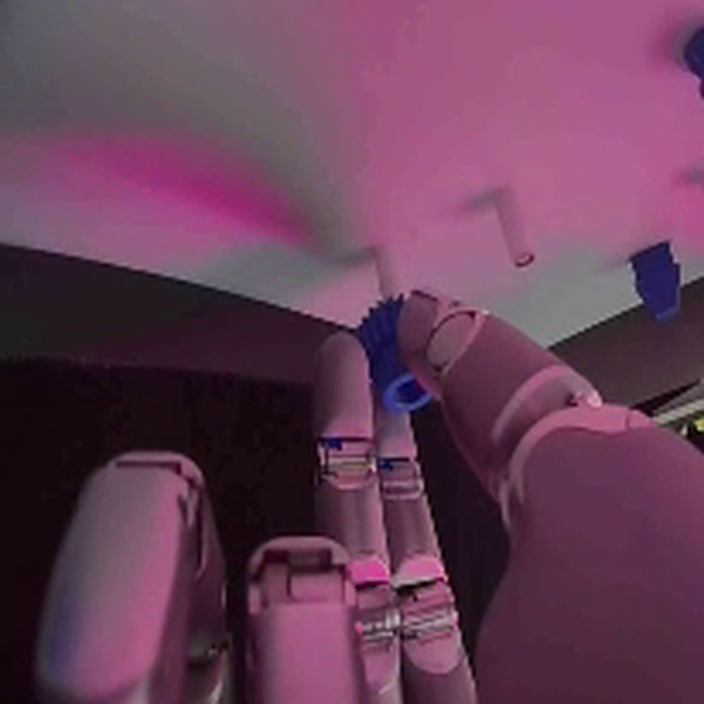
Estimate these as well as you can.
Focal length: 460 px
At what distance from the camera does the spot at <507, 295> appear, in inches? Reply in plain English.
Relative to the camera, the spot at <507, 295> sits at a depth of 8.0in.
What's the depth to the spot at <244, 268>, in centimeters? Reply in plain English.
The range from the camera to the spot at <244, 268> is 14.6cm.
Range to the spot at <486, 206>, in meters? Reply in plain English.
The depth of the spot at <486, 206> is 0.144m.
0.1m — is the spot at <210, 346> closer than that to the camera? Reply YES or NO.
NO.
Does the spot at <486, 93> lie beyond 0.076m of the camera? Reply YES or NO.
YES.
